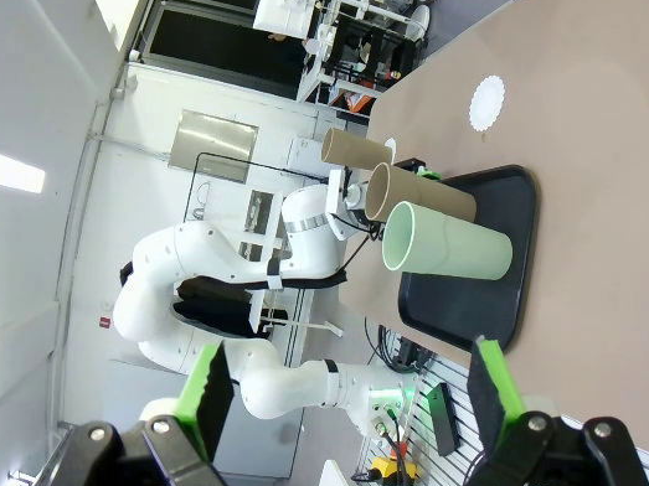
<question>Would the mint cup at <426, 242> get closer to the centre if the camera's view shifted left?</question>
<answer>No.</answer>
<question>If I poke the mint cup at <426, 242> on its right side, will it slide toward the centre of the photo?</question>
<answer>Yes.</answer>
